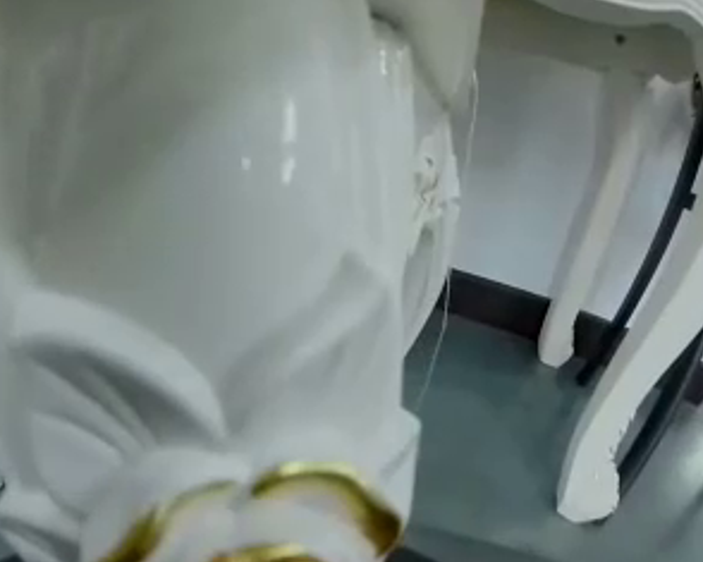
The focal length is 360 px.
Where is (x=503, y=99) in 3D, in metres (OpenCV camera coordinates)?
(0.302, -0.341, 0.692)

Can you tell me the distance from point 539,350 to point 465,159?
0.411 meters

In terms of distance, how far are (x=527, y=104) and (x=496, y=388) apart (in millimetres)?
522

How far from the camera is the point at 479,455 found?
21.05 inches

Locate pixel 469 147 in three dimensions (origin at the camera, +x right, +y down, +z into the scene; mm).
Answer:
(241, -263, 742)

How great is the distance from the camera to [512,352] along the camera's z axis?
2.515ft

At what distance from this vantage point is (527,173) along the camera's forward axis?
730 millimetres

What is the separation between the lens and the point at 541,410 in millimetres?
641

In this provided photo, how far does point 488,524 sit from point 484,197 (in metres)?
0.588

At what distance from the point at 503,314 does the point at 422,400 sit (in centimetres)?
32.1

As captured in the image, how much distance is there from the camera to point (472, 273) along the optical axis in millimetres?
825

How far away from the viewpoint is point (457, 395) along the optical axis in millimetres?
637

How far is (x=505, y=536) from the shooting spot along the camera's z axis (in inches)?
16.50

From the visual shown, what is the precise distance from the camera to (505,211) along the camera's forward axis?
0.766 metres

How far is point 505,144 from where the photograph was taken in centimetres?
72.3

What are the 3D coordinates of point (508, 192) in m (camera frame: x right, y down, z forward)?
(0.316, -0.177, 0.753)
